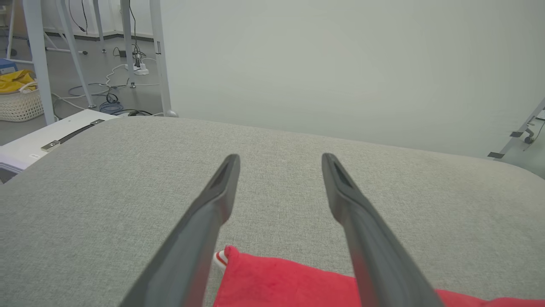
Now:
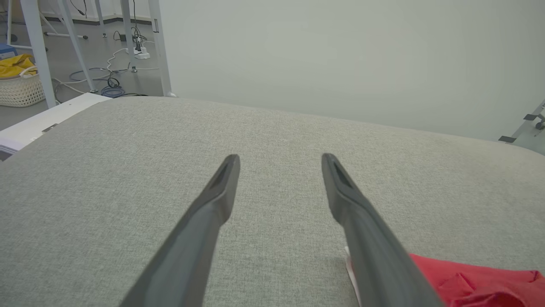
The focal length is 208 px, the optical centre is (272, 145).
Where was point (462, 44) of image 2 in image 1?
[448, 67]
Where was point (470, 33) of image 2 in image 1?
[455, 57]
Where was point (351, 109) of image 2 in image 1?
[345, 127]
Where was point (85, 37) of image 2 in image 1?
[85, 53]
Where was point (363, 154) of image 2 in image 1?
[357, 174]
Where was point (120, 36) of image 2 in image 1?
[119, 52]
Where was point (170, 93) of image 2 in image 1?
[170, 111]
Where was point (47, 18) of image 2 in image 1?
[47, 33]
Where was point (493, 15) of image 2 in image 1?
[476, 41]
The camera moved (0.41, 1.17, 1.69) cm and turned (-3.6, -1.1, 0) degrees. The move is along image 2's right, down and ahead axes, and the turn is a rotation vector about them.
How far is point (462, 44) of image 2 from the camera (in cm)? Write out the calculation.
In image 1: (448, 67)
Lens distortion: too large to triangulate
Depth ≈ 53.1 cm
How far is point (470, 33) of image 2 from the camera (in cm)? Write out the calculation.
In image 1: (455, 57)
Lens distortion: too large to triangulate
Depth ≈ 51.3 cm
